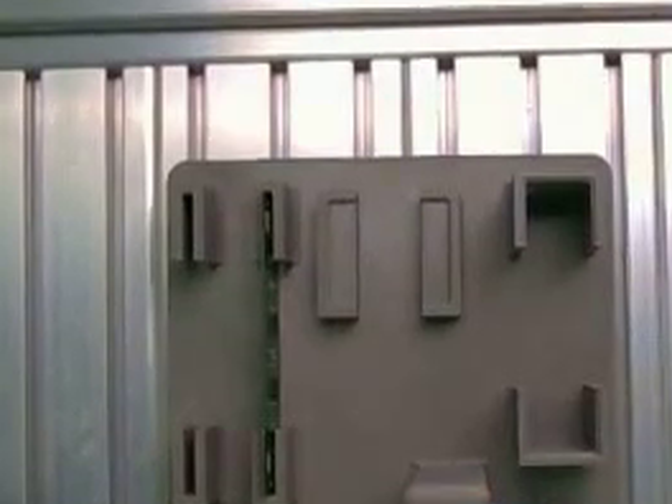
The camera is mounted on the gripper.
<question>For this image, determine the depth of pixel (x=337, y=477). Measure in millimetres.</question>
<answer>458 mm</answer>
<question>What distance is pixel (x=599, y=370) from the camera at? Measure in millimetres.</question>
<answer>448 mm</answer>
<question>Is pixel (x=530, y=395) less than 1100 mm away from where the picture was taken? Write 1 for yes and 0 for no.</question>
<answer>1</answer>
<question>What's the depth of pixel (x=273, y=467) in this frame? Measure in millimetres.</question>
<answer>450 mm</answer>
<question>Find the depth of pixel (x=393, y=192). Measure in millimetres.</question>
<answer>468 mm</answer>
